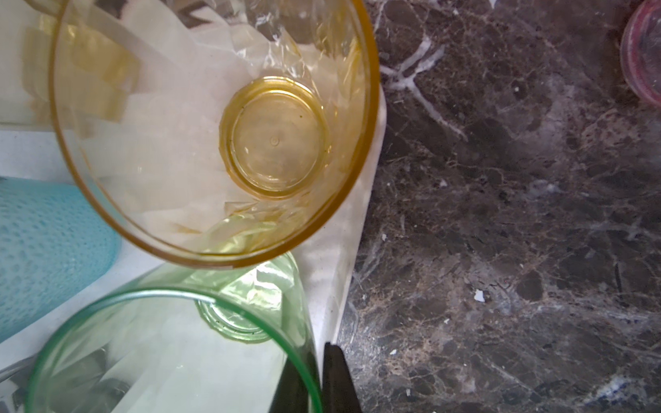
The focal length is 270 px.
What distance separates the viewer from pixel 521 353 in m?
0.174

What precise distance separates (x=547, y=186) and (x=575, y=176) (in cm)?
1.6

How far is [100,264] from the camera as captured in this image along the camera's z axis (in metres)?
0.146

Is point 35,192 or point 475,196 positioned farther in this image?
point 475,196

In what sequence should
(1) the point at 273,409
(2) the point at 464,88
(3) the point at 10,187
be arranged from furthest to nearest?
1. (2) the point at 464,88
2. (3) the point at 10,187
3. (1) the point at 273,409

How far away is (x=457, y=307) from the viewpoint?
17.1 centimetres

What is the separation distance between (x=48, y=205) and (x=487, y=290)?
9.33 inches

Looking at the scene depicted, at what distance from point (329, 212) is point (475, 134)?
0.430 feet

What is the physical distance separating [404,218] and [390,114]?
0.058 meters

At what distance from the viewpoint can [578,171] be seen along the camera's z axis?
164mm

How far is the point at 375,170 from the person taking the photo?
16.2 centimetres

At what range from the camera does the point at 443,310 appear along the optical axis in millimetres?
171

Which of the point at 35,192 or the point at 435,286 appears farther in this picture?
the point at 435,286

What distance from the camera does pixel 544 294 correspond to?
171mm

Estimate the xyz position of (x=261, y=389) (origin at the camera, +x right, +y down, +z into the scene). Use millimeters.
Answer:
(-36, 90, 139)

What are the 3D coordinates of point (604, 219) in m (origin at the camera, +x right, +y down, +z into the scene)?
(0.157, 0.007, 0.167)

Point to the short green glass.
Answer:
(164, 353)

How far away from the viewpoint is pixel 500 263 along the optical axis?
16.8 centimetres
